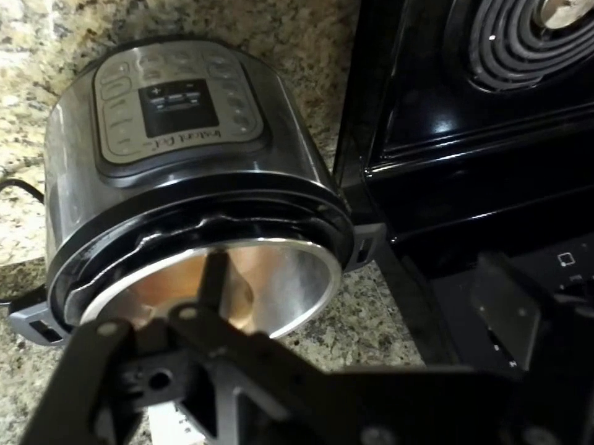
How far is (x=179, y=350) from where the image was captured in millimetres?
109

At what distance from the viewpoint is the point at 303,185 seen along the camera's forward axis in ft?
0.970

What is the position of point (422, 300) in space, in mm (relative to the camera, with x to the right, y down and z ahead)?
(121, 75, 447)

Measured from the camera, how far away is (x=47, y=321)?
31.2cm

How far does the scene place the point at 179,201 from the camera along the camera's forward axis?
256mm

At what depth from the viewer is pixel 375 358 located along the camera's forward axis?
506 mm

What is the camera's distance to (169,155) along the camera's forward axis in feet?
0.852

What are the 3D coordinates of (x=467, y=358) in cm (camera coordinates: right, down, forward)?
(15.4, 12.4, 42.1)

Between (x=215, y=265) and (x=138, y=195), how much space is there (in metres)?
0.137

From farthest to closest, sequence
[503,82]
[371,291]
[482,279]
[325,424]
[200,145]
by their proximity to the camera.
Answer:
[371,291], [503,82], [200,145], [482,279], [325,424]

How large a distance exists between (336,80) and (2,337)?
46.8 cm

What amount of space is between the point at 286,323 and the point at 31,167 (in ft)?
0.972

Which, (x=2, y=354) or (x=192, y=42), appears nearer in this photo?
(x=192, y=42)

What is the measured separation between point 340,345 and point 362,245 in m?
0.184

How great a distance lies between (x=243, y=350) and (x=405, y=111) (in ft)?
1.357

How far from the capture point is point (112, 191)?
0.873 feet

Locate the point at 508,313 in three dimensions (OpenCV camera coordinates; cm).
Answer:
(6.4, 2.8, 14.2)

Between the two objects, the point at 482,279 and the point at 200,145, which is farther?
the point at 200,145

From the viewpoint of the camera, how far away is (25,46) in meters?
0.342

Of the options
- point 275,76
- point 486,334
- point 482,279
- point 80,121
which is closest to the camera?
point 482,279

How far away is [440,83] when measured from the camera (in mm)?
445

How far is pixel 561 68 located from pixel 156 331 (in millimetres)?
513

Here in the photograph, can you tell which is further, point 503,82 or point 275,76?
point 503,82
